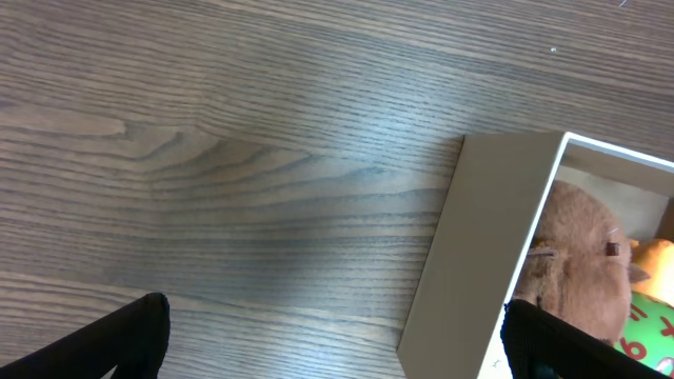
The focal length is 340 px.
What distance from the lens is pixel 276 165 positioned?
0.25 meters

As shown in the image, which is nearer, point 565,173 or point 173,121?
point 173,121

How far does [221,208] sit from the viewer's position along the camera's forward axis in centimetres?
25.2

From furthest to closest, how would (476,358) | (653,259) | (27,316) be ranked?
(27,316) → (653,259) → (476,358)

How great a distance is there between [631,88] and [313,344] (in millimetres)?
320

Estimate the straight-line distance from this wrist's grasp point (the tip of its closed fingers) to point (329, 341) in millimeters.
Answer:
199

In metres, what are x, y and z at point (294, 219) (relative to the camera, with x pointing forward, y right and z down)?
(0.257, -0.033, 0.022)

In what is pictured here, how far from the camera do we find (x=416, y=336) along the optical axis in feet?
0.83

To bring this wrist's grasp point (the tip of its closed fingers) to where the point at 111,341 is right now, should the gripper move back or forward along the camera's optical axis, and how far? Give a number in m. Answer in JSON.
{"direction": "back", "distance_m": 0.024}

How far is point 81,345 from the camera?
0.07 metres

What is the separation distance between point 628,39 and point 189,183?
1.138 feet

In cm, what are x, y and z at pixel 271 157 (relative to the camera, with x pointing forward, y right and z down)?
(24.9, -4.9, -2.4)

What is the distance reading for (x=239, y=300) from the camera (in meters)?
0.26

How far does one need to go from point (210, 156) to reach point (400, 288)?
177mm

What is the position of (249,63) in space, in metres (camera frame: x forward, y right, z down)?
(0.239, -0.063, -0.089)

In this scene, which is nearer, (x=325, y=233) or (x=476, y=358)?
(x=476, y=358)

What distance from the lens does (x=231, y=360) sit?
269 millimetres

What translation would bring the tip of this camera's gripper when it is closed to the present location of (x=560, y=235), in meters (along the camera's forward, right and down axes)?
(0.082, 0.117, -0.010)

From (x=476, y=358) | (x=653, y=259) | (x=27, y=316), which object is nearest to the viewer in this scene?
(x=476, y=358)

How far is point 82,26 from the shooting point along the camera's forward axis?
0.23 meters

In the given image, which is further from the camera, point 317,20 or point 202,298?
point 202,298

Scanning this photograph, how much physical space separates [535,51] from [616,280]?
0.17 m

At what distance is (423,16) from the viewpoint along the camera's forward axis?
0.799 feet

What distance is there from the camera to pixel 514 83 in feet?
0.84

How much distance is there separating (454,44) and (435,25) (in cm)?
1.9

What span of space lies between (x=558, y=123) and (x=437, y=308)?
0.560ft

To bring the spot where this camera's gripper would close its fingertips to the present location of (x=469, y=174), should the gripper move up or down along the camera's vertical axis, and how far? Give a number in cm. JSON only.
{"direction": "up", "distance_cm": 4.5}
